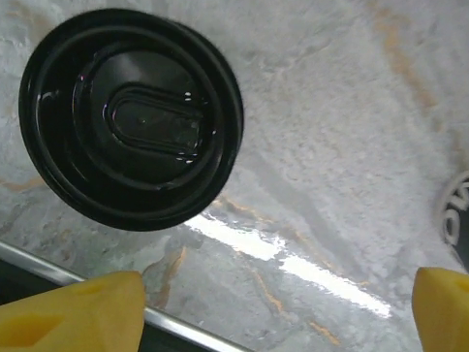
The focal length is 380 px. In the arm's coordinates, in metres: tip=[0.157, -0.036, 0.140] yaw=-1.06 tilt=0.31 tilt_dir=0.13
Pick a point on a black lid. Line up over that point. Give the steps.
Black lid: pixel (132, 117)
Where the gripper would land: (250, 172)
Offset right in the picture ≈ -0.057 m
Offset up in the picture ≈ 0.035 m
Picture right, in the arm's axes = (cos(yaw), sin(yaw)) = (cos(-1.06), sin(-1.06)) = (0.489, -0.872)
Picture up, in the arm's axes = (-sin(yaw), cos(yaw)) = (0.872, 0.489)
Move = offset right × picture right + offset up × picture up = -0.057 × (0.489, -0.872) + 0.035 × (0.872, 0.489) = (0.003, 0.067) m
New position = tip + move = (0.157, -0.036) + (0.003, 0.067) = (0.160, 0.031) m
Distance to move = √(0.003² + 0.067²) = 0.067 m
Lined up before the move (within 0.02 m)? 0.067 ≥ 0.02, so no
